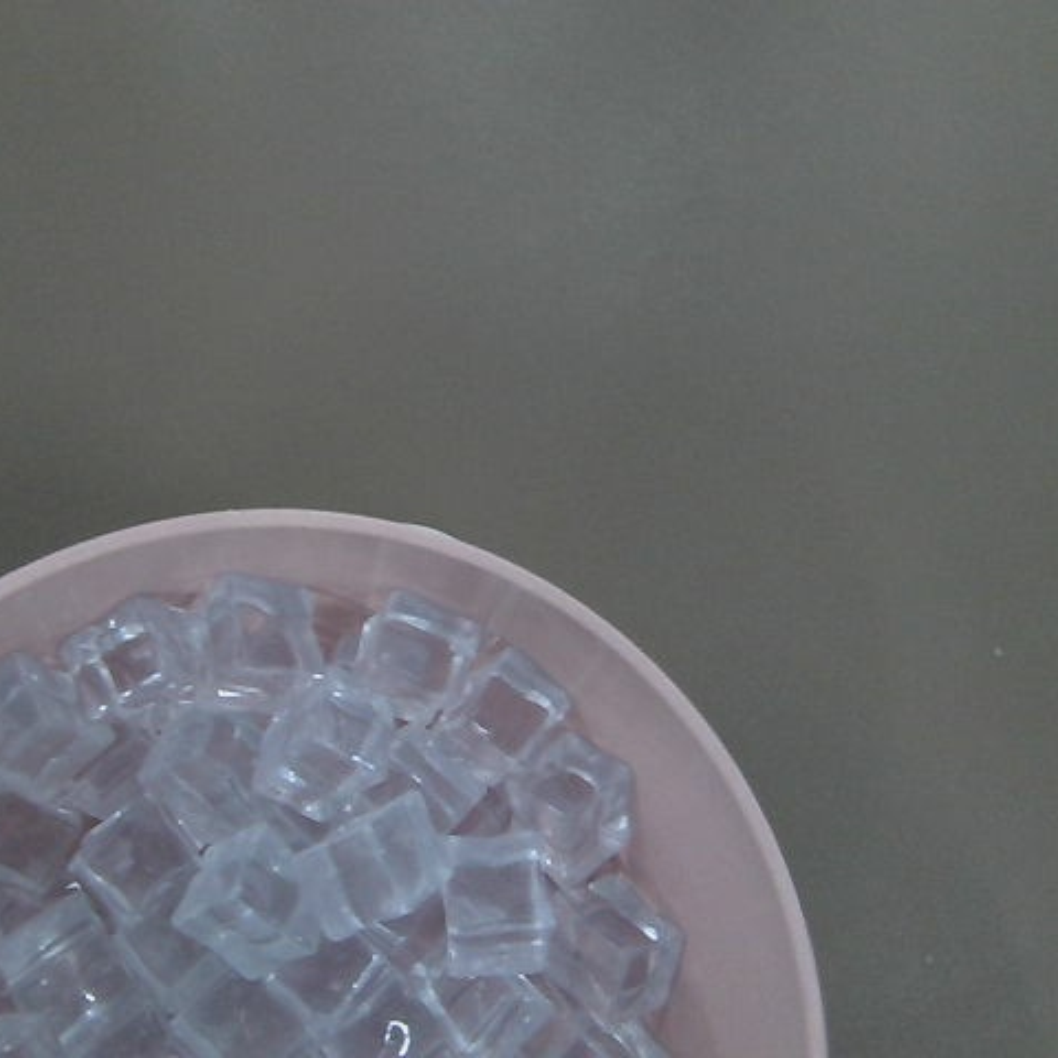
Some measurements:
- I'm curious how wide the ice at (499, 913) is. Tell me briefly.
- Best guess: 2.2 cm.
